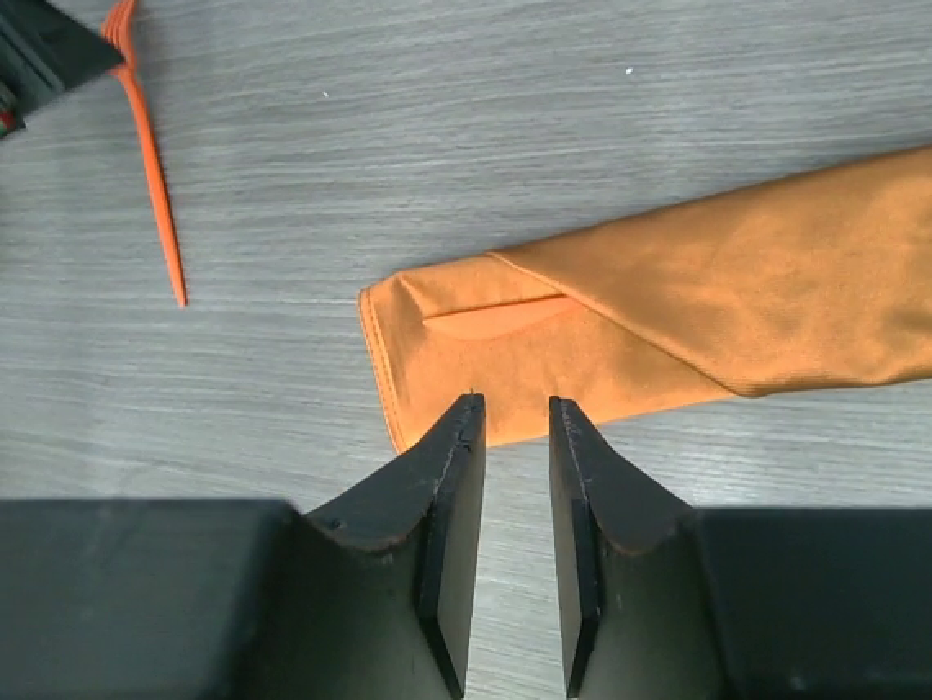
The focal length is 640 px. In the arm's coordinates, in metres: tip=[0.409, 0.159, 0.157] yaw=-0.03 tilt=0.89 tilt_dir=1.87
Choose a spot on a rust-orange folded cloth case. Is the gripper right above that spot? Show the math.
Rust-orange folded cloth case: at (736, 288)
Spot straight below the gripper: (629, 368)
Error right in the picture ≈ 0.042 m
Error up in the picture ≈ 0.033 m
Picture right, in the arm's axes = (cos(yaw), sin(yaw)) = (cos(-0.03), sin(-0.03)) = (1.000, -0.030)
Picture up, in the arm's axes = (-sin(yaw), cos(yaw)) = (0.030, 1.000)
Move = error right * picture right + error up * picture up = 0.042 * (1.000, -0.030) + 0.033 * (0.030, 1.000) = (0.043, 0.032) m
Goal = tip + move = (0.409, 0.159) + (0.043, 0.032) = (0.452, 0.191) m
Length of the move = sqrt(0.043^2 + 0.032^2) = 0.054 m
Lined up (within 0.02 m)? 0.054 >= 0.02, so no
